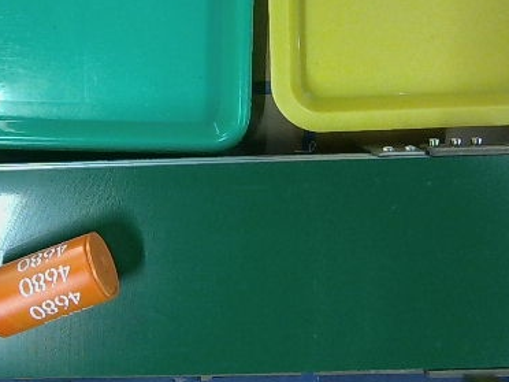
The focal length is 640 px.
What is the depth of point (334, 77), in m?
0.482
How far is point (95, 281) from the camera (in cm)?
40.6
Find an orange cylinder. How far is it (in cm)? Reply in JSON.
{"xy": [66, 278], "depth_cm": 40.7}
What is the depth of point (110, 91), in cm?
48.7
